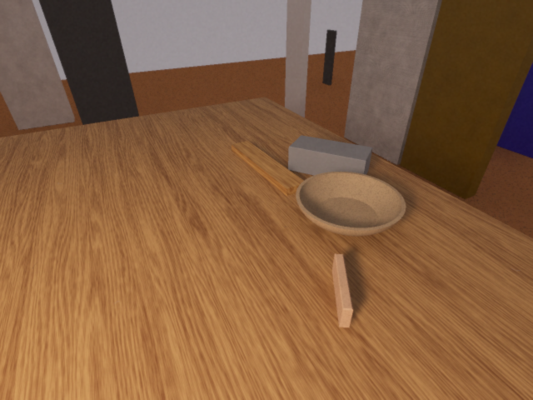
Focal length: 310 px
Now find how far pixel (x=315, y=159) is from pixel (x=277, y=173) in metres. approximately 0.05 meters
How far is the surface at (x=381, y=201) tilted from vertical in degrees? approximately 48°
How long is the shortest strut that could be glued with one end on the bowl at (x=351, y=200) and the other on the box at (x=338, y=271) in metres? approximately 0.03 meters
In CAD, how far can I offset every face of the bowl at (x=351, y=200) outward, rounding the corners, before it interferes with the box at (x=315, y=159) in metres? approximately 0.02 meters
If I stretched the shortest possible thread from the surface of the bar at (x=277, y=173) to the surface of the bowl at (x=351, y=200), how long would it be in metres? approximately 0.02 meters
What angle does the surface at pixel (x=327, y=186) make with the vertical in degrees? approximately 45°
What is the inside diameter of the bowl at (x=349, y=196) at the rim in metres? approximately 0.11 meters
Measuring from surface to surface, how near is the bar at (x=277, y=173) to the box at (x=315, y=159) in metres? approximately 0.01 meters
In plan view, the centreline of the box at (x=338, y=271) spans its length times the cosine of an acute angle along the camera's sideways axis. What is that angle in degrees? approximately 85°
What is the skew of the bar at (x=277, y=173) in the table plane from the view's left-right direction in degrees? approximately 59°
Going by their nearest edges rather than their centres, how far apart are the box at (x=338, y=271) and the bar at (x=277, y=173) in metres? approximately 0.13 meters
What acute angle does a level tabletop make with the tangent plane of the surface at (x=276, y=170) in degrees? approximately 0°
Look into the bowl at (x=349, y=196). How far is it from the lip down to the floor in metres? approximately 0.02 meters
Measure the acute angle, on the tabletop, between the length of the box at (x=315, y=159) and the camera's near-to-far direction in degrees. approximately 63°
